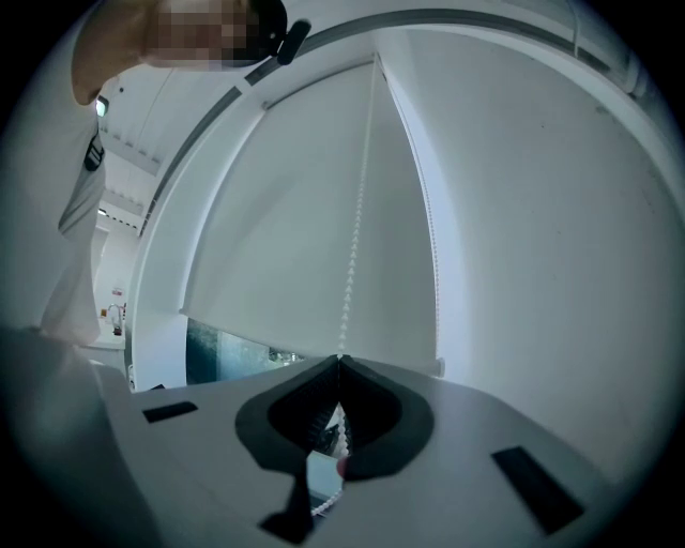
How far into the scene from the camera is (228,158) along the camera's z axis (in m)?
0.594

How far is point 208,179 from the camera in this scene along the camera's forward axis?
20.53 inches

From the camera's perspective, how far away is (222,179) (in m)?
0.574

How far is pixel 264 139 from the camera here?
0.555 m

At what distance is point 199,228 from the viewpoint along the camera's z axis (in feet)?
1.696
